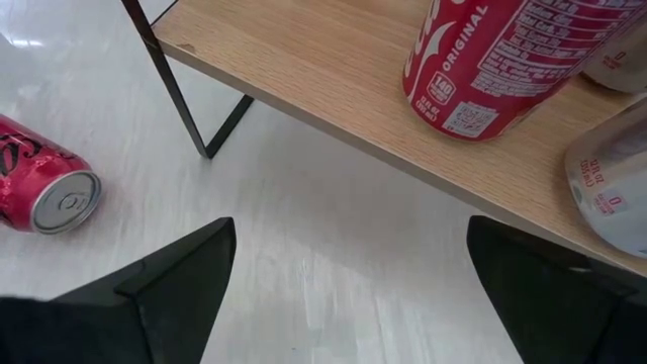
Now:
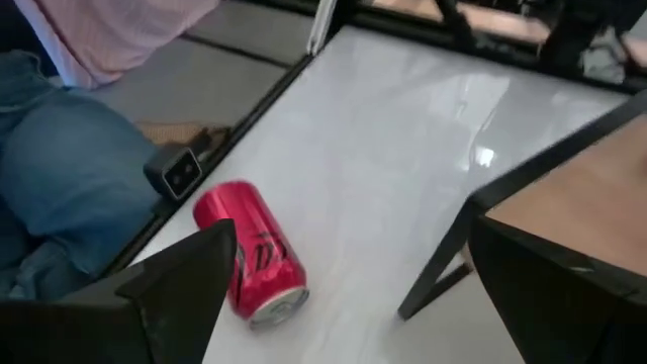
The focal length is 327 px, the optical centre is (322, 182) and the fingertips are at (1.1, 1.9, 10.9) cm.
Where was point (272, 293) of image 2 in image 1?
[40, 191]
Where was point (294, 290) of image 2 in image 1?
[66, 178]
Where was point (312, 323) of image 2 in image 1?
[125, 201]
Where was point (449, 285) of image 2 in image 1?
[243, 111]
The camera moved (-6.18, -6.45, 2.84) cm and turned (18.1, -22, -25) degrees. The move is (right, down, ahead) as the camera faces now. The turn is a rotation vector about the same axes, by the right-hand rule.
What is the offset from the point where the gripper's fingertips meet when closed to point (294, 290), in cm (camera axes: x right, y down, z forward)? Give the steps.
In image 1: (66, 178)
Lens distortion: small
Without the rotation = (66, 178) rotated by (-18.1, 22, 25) degrees = (225, 207)
Disparity in y = 207 - 290 = -83 px
Pixels from centre = 207 - 182 = 25 px
Depth = (focal length × move down - pixels from centre × move ahead) / disparity = (327 × (-6.45) - 25 × 2.84) / (-83) = (-2109.15 - 71) / (-83) = -2180.15 / (-83) = 26.3 cm
Right of the camera = (x - centre x) × depth / focal length = (294 - 322) × 26.3 / 327 = -2.3 cm
Down from the camera = (y - centre y) × depth / focal length = (290 - 182) × 26.3 / 327 = 8.7 cm
Offset = (right, down, depth) - fingertips = (-2.3, 8.7, 26.3) - (1.1, 1.9, 10.9) = (-3.4, 6.8, 15.4) cm
Between the fingers? no
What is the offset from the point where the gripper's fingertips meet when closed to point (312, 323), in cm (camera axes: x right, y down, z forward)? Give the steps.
In image 1: (125, 201)
Lens distortion: small
Without the rotation = (125, 201) rotated by (-18.1, 22, 25) degrees = (252, 245)
Disparity in y = 245 - 323 = -78 px
Pixels from centre = 245 - 182 = 63 px
Depth = (focal length × move down - pixels from centre × move ahead) / disparity = (327 × (-6.45) - 63 × 2.84) / (-78) = (-2109.15 - 178.92) / (-78) = -2288.07 / (-78) = 29.3 cm
Right of the camera = (x - centre x) × depth / focal length = (312 - 322) × 29.3 / 327 = -0.9 cm
Down from the camera = (y - centre y) × depth / focal length = (323 - 182) × 29.3 / 327 = 12.6 cm
Offset = (right, down, depth) - fingertips = (-0.9, 12.6, 29.3) - (1.1, 1.9, 10.9) = (-2.0, 10.7, 18.4) cm
Between the fingers? no
